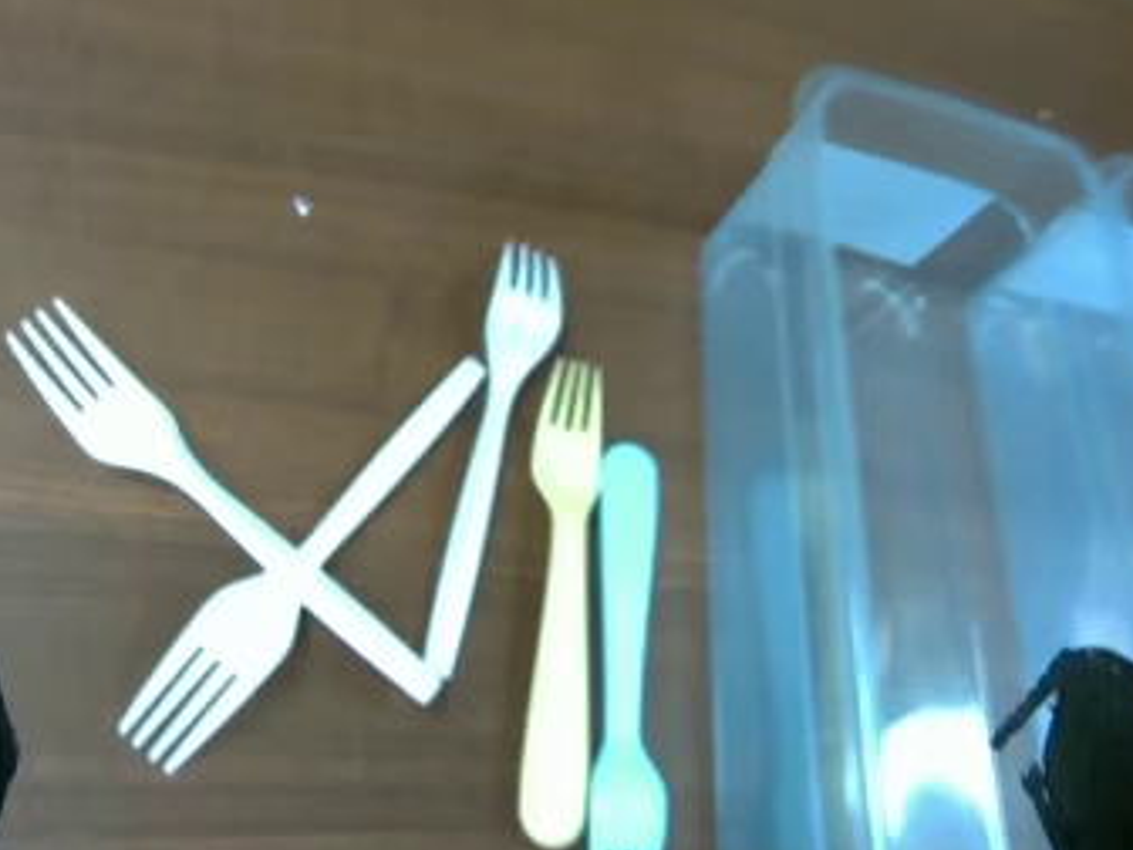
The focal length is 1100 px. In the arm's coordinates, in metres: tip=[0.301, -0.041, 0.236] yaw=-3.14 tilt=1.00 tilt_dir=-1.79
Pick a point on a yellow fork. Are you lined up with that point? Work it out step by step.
Yellow fork: pixel (561, 595)
Going straight down, the gripper lands at: (229, 844)
Gap right in the image: about 0.097 m
Gap up in the image: about 0.078 m
Image right, in the arm's axes = (cos(yaw), sin(yaw)) = (cos(-3.14), sin(-3.14)) = (-1.000, -0.002)
Image up, in the arm's axes = (-sin(yaw), cos(yaw)) = (0.002, -1.000)
Move = gap right * image right + gap up * image up = 0.097 * (-1.000, -0.002) + 0.078 * (0.002, -1.000) = (-0.097, -0.078) m
New position = tip + move = (0.301, -0.041) + (-0.097, -0.078) = (0.204, -0.119) m
Distance to move = sqrt((-0.097)^2 + (-0.078)^2) = 0.124 m
Lined up (within 0.02 m)? 0.124 >= 0.02, so no
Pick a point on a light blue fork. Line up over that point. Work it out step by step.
Light blue fork: pixel (628, 615)
Going straight down, the gripper lands at: (229, 844)
Gap right in the image: about 0.122 m
Gap up in the image: about 0.074 m
Image right, in the arm's axes = (cos(yaw), sin(yaw)) = (cos(-3.14), sin(-3.14)) = (-1.000, -0.002)
Image up, in the arm's axes = (-sin(yaw), cos(yaw)) = (0.002, -1.000)
Move = gap right * image right + gap up * image up = 0.122 * (-1.000, -0.002) + 0.074 * (0.002, -1.000) = (-0.122, -0.074) m
New position = tip + move = (0.301, -0.041) + (-0.122, -0.074) = (0.179, -0.115) m
Distance to move = sqrt((-0.122)^2 + (-0.074)^2) = 0.143 m
Lined up already (within 0.02 m)? 0.143 >= 0.02, so no
